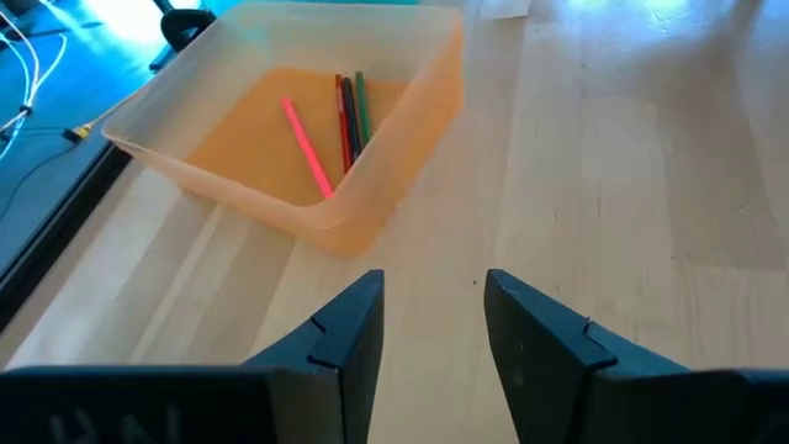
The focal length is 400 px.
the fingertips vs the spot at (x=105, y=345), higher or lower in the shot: higher
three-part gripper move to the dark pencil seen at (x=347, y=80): left: 6 cm; up: 6 cm; forward: 30 cm
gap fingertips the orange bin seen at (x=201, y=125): 37 cm
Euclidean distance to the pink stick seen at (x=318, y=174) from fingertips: 23 cm
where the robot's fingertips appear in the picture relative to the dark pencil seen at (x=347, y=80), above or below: below
